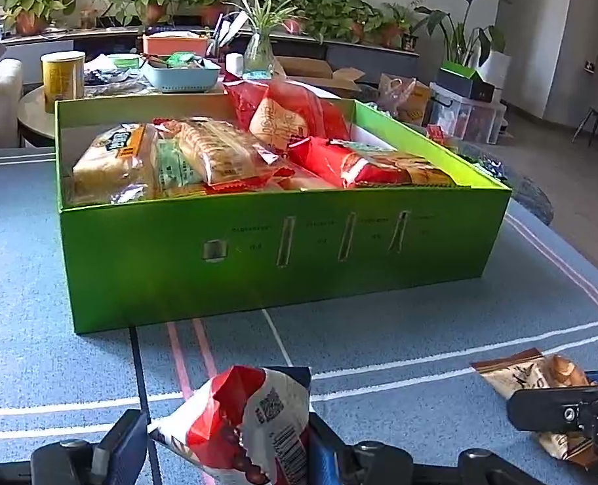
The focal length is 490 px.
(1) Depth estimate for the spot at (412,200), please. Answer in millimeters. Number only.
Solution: 278
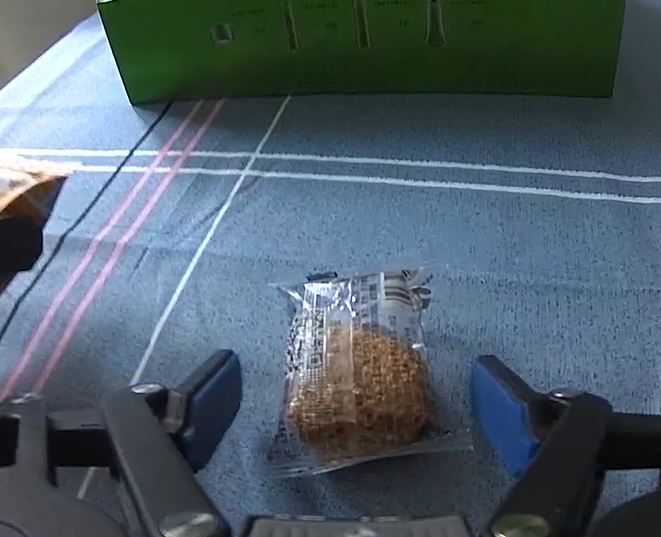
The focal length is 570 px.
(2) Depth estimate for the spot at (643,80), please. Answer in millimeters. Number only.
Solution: 265
